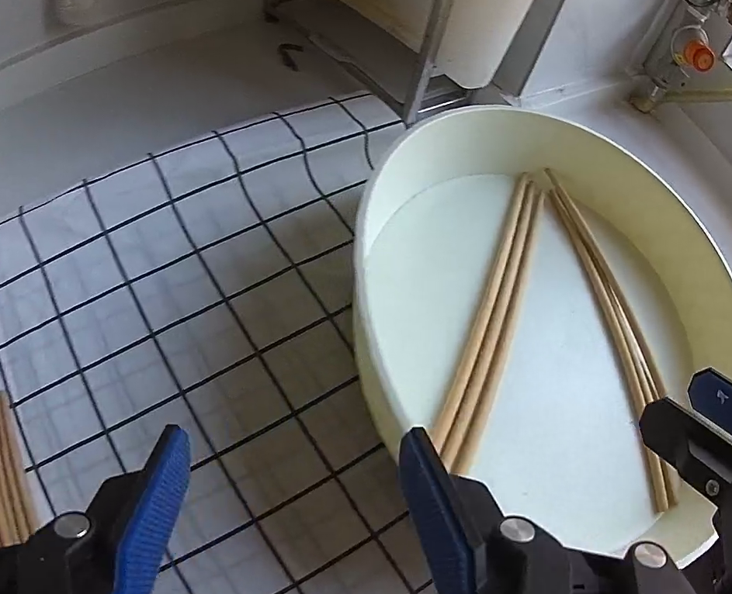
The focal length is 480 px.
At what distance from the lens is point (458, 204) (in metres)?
0.311

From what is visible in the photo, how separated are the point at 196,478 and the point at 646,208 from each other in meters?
0.360

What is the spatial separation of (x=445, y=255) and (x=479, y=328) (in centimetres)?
5.2

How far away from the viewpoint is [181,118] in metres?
0.343

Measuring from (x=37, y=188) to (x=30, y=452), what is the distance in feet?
0.652

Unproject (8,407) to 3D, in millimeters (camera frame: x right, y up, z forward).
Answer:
(-195, -61, 202)

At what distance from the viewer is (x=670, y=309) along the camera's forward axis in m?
0.317

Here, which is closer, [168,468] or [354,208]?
[168,468]

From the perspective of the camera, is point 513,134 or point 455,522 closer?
point 455,522

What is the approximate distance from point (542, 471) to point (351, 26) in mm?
414

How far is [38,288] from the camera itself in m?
0.241

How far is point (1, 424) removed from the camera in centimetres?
19.4

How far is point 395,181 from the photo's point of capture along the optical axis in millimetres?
265

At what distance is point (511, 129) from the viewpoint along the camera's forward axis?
0.996 feet

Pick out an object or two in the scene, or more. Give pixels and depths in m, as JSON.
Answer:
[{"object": "metal rack", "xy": [374, 6], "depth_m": 0.330}, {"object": "black grid", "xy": [110, 293], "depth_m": 0.253}, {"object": "white countertop", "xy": [158, 59], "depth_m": 0.376}]

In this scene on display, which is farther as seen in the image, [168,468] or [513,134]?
[513,134]

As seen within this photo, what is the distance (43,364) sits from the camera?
22.3 centimetres

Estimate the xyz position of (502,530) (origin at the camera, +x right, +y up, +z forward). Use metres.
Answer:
(0.025, -0.040, 0.073)
